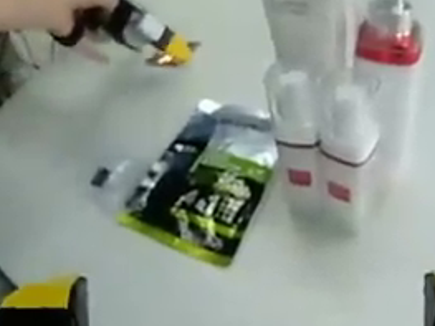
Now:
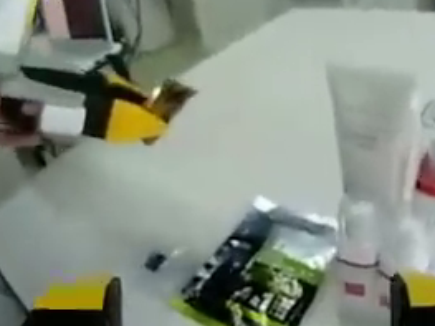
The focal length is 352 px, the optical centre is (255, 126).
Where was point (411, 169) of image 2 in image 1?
[348, 36]
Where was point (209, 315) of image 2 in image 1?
[154, 225]
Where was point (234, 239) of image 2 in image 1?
[178, 143]
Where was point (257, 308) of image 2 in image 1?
[203, 213]
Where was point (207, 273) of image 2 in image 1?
[152, 182]
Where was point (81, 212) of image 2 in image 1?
[31, 143]
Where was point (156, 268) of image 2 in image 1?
[101, 184]
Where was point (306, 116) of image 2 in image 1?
[254, 20]
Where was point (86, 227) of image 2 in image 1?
[36, 156]
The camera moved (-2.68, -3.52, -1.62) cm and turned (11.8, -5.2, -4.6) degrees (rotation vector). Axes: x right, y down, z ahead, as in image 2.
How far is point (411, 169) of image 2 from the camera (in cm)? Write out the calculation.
Same point in image 1: (348, 36)
Lens distortion: too large to triangulate
Depth ≈ 21.4 cm
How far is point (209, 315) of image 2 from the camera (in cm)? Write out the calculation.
Same point in image 1: (154, 225)
Lens distortion: too large to triangulate
Depth ≈ 27.4 cm
